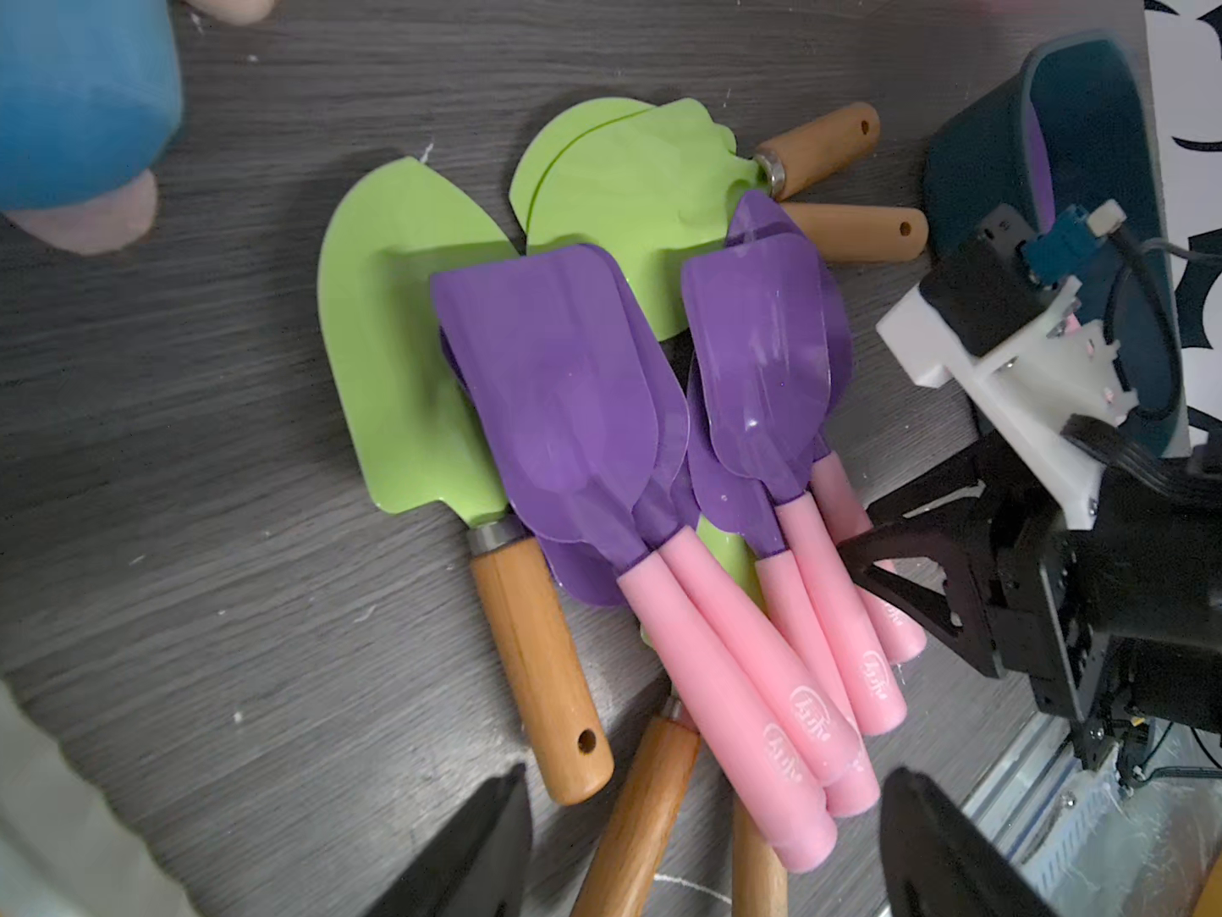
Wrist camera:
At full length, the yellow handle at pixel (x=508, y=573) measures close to 7.8 cm.
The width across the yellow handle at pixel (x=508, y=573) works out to 2.1 cm.
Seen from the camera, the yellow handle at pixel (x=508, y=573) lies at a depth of 17.5 cm.
